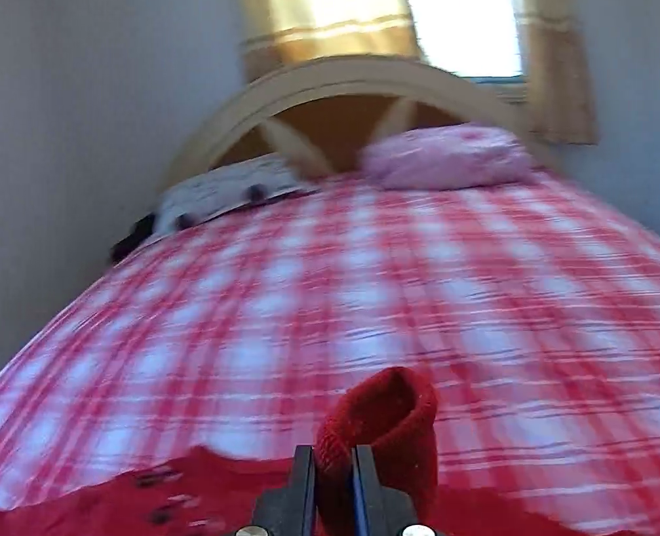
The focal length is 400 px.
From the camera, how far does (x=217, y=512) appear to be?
0.30 metres

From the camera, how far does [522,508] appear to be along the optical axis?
0.819 feet

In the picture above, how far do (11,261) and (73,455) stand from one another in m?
1.49

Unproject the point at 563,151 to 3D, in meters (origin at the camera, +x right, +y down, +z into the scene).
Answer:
(1.037, -0.584, 1.561)

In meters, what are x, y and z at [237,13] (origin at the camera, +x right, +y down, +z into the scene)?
(-0.412, -1.219, 1.578)

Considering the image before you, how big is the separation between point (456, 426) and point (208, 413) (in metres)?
0.28

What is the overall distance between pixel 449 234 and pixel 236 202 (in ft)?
2.71

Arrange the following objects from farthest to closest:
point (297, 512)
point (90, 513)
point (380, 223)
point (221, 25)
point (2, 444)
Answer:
point (221, 25) > point (380, 223) > point (2, 444) > point (90, 513) > point (297, 512)

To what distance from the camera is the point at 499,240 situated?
795mm

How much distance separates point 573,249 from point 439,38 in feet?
4.35

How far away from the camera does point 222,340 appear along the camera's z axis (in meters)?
0.59

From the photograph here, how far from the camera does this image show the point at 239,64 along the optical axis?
1.67 m

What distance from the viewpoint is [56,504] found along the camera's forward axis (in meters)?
0.32

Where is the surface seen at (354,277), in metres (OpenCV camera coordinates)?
(0.045, 0.017, 0.727)

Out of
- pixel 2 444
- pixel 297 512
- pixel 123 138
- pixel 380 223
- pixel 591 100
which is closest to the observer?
pixel 297 512

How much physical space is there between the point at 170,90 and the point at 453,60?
4.298 ft

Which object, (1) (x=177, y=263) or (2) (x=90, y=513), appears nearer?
(2) (x=90, y=513)

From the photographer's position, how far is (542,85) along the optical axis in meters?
1.43

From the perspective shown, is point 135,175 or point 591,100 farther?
point 135,175

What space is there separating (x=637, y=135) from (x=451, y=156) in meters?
1.13

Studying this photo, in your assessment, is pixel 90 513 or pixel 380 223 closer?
pixel 90 513

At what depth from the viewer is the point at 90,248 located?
1921mm

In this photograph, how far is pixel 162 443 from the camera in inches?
15.81
